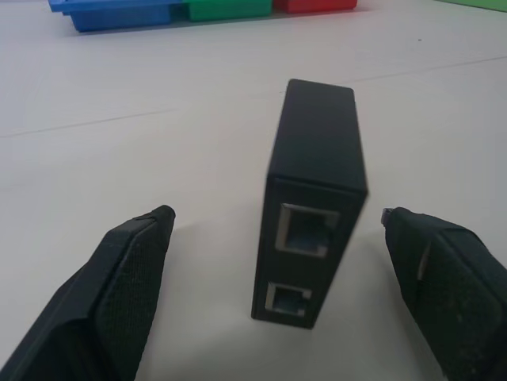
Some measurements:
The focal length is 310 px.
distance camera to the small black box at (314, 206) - 65 mm
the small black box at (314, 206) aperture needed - 20 mm
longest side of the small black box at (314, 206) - 75 mm
